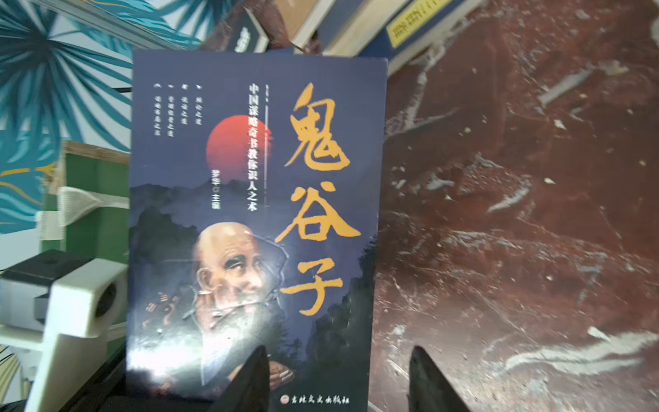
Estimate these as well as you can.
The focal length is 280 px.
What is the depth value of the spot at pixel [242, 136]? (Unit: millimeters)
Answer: The camera is separated from the spot at pixel [242, 136] by 160mm.
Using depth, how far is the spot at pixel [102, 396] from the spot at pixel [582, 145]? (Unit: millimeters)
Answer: As the crow flies, the spot at pixel [102, 396] to the spot at pixel [582, 145] is 346mm.
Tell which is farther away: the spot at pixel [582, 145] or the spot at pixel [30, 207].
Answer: Of the two, the spot at pixel [582, 145] and the spot at pixel [30, 207], the farther is the spot at pixel [30, 207].
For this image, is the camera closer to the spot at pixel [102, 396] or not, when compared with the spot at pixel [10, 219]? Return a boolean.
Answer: true
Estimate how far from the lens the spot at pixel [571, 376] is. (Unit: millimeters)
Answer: The camera is separated from the spot at pixel [571, 376] by 190mm.
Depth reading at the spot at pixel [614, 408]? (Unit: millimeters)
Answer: Along the camera's viewing axis, the spot at pixel [614, 408] is 175mm out.
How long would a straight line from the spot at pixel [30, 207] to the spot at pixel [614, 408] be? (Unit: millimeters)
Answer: The Euclidean distance from the spot at pixel [30, 207] to the spot at pixel [614, 408] measures 876mm.
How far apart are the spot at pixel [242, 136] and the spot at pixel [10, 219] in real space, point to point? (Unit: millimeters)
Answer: From the spot at pixel [242, 136] to the spot at pixel [10, 219] it is 681mm.
